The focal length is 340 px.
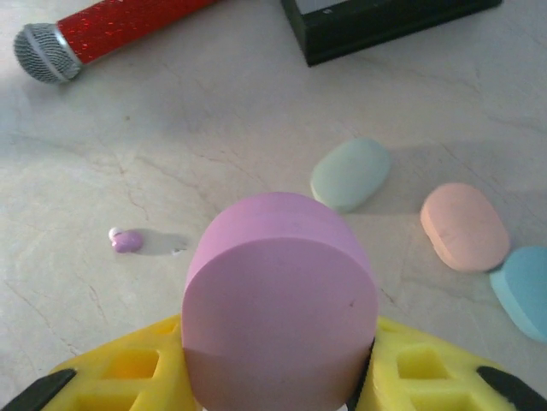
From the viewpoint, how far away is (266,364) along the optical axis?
6.5cm

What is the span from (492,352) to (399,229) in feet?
0.311

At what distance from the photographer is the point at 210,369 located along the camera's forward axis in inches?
2.64

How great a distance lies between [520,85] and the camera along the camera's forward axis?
26.7 cm

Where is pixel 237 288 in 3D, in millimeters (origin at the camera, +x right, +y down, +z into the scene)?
(-6, 15, 60)

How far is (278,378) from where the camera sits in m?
0.067

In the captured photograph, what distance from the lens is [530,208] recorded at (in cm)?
23.5

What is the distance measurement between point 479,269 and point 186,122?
248 millimetres

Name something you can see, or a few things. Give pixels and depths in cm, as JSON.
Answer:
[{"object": "closed lilac case", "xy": [281, 283], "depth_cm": 5.9}]

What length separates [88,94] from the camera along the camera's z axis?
1.046 ft

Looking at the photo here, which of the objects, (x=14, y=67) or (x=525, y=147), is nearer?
(x=525, y=147)

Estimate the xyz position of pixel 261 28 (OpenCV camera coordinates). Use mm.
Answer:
(-7, -170, 319)

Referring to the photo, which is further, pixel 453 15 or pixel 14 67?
pixel 14 67

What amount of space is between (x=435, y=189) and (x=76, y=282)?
0.283m

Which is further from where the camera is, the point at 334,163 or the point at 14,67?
the point at 14,67

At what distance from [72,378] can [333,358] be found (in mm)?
51

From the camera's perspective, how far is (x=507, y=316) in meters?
0.215

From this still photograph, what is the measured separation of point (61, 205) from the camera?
283 millimetres
